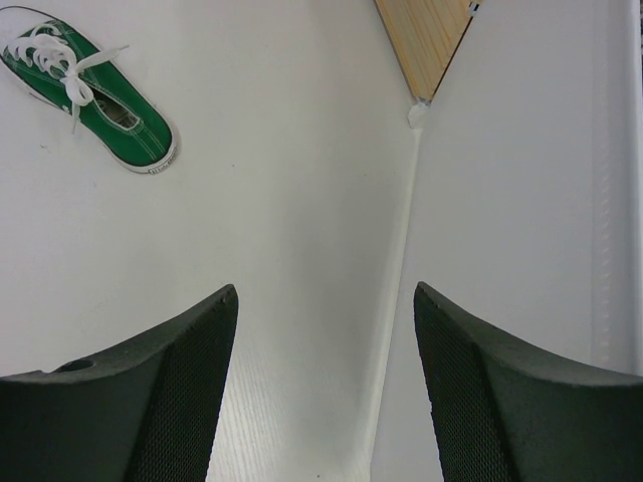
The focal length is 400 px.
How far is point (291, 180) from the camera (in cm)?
44.3
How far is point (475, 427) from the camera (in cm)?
8.6
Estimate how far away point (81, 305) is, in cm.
39.2
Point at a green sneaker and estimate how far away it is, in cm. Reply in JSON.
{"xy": [52, 60], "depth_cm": 38.9}
